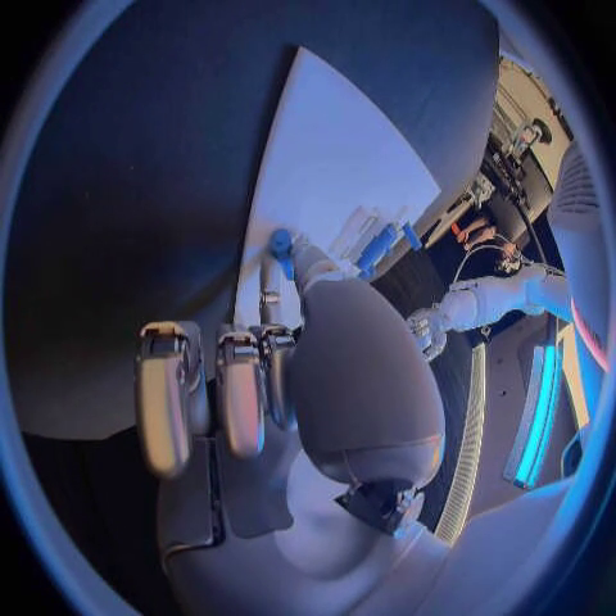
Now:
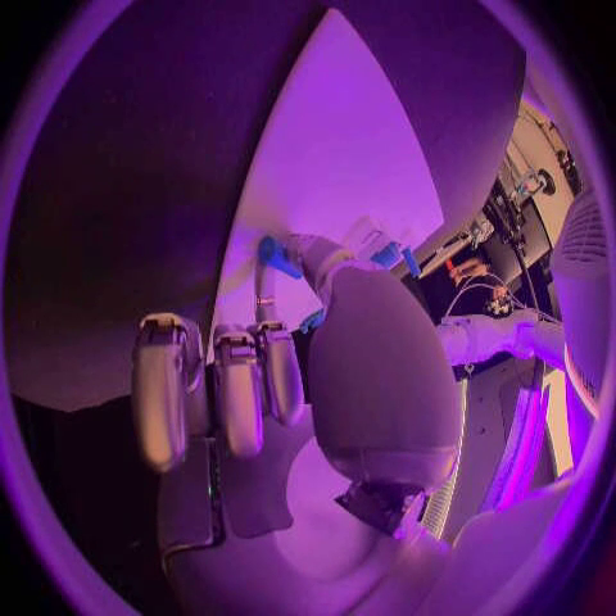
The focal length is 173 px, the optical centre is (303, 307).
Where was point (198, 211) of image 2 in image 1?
[216, 229]
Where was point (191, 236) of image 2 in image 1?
[211, 251]
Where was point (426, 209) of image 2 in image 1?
[419, 186]
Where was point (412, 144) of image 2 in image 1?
[395, 134]
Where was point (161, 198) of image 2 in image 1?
[184, 225]
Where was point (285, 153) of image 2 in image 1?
[283, 170]
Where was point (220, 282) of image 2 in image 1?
[237, 285]
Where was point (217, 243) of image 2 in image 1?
[233, 252]
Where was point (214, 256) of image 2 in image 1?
[231, 263]
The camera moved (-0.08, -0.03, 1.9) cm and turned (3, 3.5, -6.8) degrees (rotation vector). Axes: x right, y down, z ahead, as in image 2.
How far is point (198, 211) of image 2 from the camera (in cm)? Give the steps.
Same point in image 1: (216, 229)
Lens distortion: too large to triangulate
Depth ≈ 7.3 cm
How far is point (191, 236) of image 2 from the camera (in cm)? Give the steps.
Same point in image 1: (211, 251)
Lens distortion: too large to triangulate
Depth ≈ 8.2 cm
